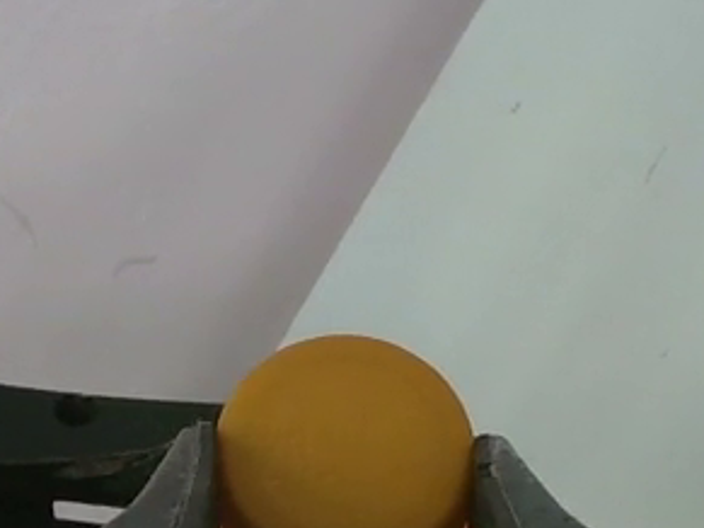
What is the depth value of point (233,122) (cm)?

76

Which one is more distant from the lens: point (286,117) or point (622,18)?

point (286,117)

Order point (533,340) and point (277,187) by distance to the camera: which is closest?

point (533,340)

